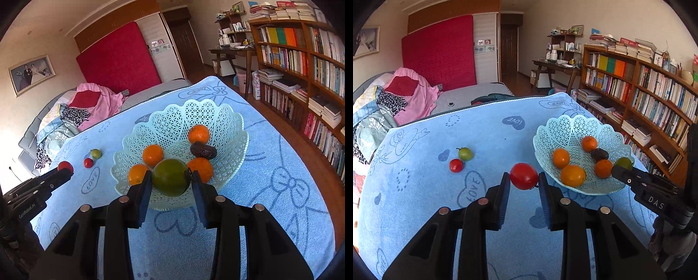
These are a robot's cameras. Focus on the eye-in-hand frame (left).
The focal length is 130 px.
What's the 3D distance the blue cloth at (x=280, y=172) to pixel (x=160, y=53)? Roughly 11.1 feet.
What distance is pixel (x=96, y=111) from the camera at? Roughly 4.6 feet.
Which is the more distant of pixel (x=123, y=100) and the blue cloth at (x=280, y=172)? Pixel (x=123, y=100).
